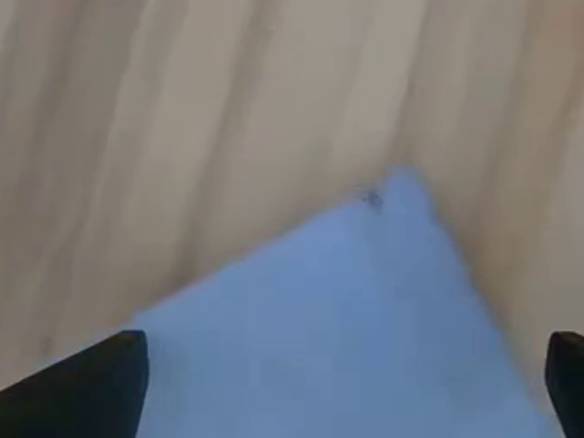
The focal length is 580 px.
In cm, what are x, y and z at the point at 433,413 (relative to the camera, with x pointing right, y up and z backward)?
(2.9, -4.0, -11.4)

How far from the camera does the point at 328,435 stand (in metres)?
0.116

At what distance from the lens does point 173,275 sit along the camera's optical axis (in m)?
0.121

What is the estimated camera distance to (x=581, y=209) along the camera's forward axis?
0.378 feet

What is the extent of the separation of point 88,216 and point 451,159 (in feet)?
0.250

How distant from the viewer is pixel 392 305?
0.115 meters

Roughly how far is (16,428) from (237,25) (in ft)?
0.282

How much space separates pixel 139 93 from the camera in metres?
0.121

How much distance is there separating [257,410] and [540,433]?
5.8cm

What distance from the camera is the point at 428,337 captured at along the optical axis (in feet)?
0.376

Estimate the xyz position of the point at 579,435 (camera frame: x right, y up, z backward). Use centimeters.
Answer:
(4.9, -3.7, -9.4)

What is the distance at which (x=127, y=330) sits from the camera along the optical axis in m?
0.108

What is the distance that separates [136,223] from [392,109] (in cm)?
5.8

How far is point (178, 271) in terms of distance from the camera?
0.121 m

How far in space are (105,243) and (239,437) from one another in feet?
0.161

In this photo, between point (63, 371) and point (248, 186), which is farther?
point (248, 186)

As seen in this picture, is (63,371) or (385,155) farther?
(385,155)

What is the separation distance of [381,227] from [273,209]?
0.022m

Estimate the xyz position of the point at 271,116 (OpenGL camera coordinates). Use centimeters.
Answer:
(-0.4, 2.1, -12.0)

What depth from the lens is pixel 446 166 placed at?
11.7 cm
